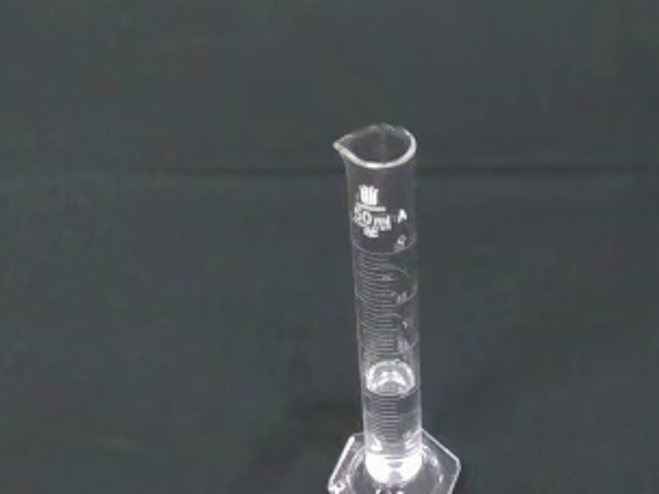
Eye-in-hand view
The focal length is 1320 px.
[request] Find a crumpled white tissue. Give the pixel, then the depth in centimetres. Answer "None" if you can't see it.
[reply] None
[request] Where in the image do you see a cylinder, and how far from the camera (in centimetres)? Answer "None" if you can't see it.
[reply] x=388, y=336, 54.7cm
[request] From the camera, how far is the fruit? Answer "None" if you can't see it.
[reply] None
